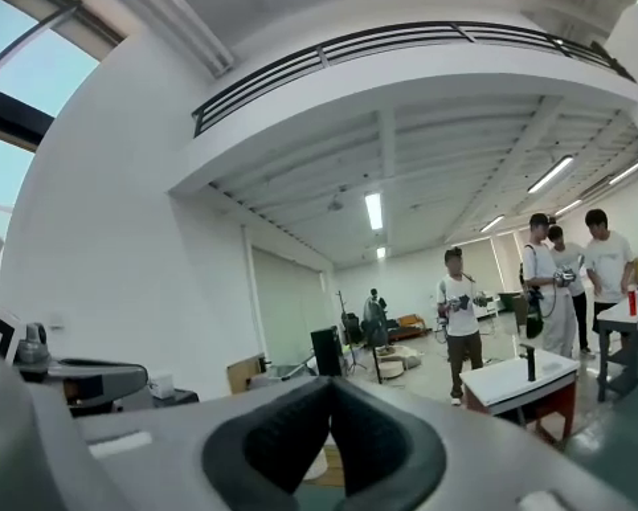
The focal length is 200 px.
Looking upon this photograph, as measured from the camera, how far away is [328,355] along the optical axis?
9.982 feet

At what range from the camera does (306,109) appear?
3.997 feet

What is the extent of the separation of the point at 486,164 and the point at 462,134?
0.995m

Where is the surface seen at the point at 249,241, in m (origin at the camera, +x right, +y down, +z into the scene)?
(-0.938, -0.197, 2.644)

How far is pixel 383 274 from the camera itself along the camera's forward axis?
5.397 metres

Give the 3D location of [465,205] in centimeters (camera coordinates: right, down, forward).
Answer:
(307.9, -113.2, 363.0)

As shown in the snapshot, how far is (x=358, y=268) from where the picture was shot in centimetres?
570.9

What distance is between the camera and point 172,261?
1.517 metres

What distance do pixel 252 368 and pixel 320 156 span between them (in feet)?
7.808

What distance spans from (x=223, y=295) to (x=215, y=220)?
0.867 m

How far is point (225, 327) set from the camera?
185.7 cm

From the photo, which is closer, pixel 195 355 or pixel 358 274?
pixel 195 355

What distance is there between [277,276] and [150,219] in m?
2.323

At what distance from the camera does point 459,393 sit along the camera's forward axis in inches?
64.48

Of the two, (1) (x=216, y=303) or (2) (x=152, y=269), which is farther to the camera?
(1) (x=216, y=303)

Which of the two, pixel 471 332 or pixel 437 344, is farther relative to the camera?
pixel 437 344

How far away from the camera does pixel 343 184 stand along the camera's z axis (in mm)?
2553

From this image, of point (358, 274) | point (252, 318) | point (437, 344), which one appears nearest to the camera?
point (252, 318)

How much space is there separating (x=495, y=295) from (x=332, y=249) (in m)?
4.862

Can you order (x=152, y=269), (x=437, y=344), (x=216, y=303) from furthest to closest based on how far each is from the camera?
(x=437, y=344), (x=216, y=303), (x=152, y=269)

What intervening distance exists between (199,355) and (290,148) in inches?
80.78

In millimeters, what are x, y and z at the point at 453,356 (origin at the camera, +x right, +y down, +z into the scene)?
(1505, 1106, 1776)

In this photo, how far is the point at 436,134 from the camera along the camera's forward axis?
179.5 cm
